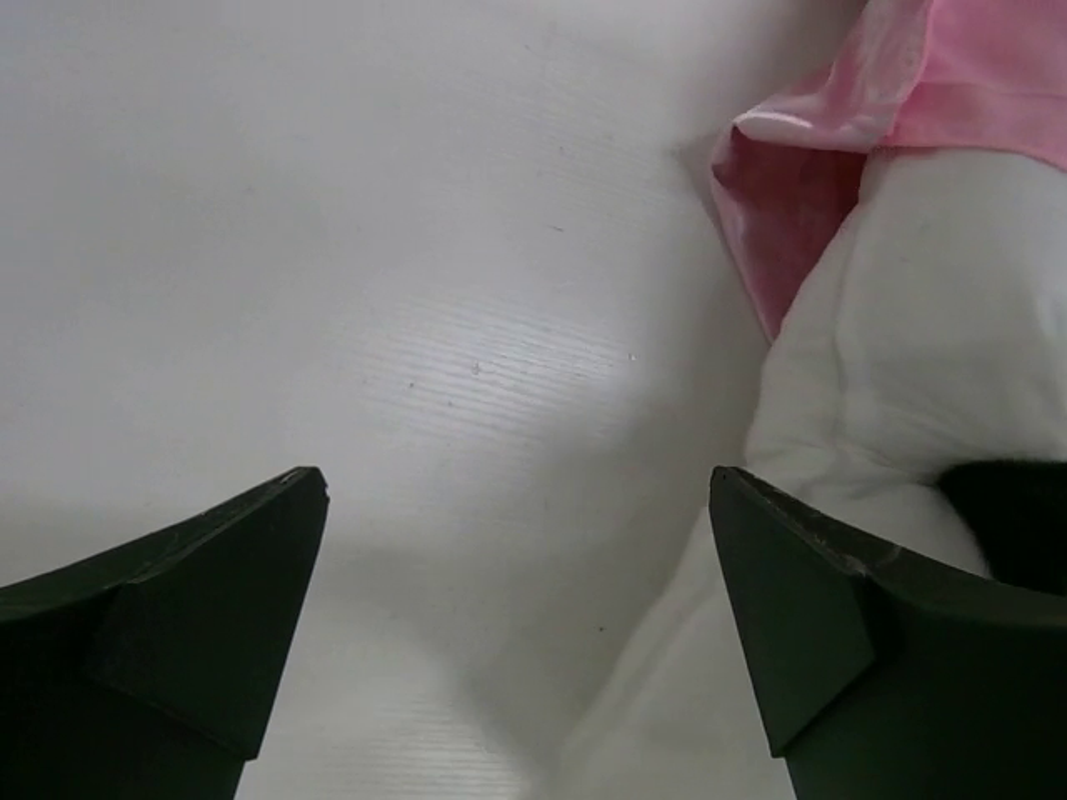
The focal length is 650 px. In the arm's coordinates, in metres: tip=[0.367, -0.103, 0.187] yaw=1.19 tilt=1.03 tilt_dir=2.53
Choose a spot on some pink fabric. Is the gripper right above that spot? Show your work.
Pink fabric: at (939, 82)
Going straight down, the gripper lands at: (401, 474)
Offset right in the picture ≈ 0.228 m
Offset up in the picture ≈ 0.179 m
Picture right, in the arm's axes = (cos(yaw), sin(yaw)) = (cos(1.19), sin(1.19)) = (0.372, 0.928)
Picture up, in the arm's axes = (-sin(yaw), cos(yaw)) = (-0.928, 0.372)
Move = offset right * picture right + offset up * picture up = 0.228 * (0.372, 0.928) + 0.179 * (-0.928, 0.372) = (-0.081, 0.278) m
New position = tip + move = (0.367, -0.103) + (-0.081, 0.278) = (0.286, 0.175) m
Distance to move = sqrt((-0.081)^2 + 0.278^2) = 0.290 m
Lined up (within 0.02 m)? 0.290 >= 0.02, so no
